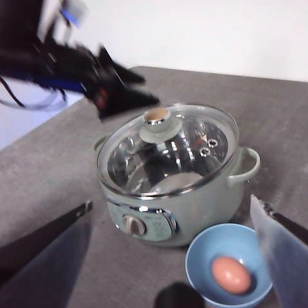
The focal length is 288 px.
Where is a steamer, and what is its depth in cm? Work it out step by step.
Location: (202, 206)
Opposite edges: (109, 211), (238, 136)
Apparent size = sqrt((238 - 109)**2 + (211 - 136)**2) = 149 px
Actual size ~ 23.2 cm
Distance = focal length * actual size / apparent size = 288 * 23.2 / 149 = 44.8 cm
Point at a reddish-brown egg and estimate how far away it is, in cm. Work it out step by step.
Location: (232, 274)
Opposite edges: (220, 286), (242, 264)
Apparent size = sqrt((242 - 220)**2 + (286 - 264)**2) = 31 px
Actual size ~ 4.2 cm
Distance = focal length * actual size / apparent size = 288 * 4.2 / 31 = 39.0 cm
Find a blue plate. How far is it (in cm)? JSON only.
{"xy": [199, 256], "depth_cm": 41.9}
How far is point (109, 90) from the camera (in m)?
0.393
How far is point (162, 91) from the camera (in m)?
0.921
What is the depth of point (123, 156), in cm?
53.1
